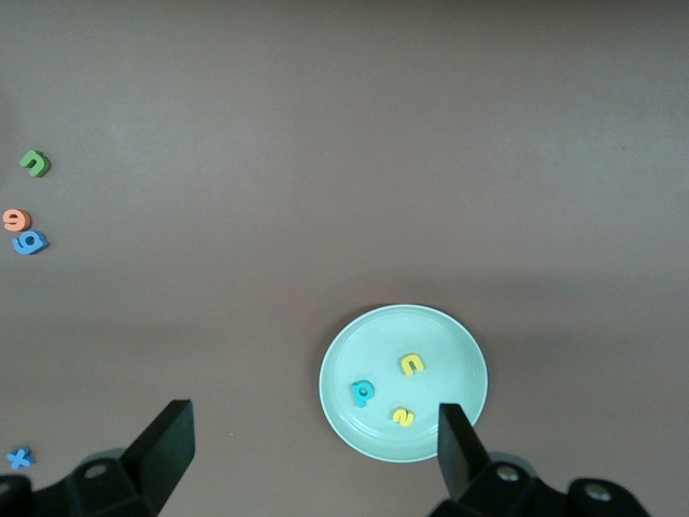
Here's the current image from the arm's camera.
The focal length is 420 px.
(1) hmm, the blue plate at column 403, row 360... left of my hand or right?
Solution: right
(2) Measured only along the gripper's pointing direction, how far away from the fingertips is the blue plate at column 403, row 360?
Solution: 32.7 cm
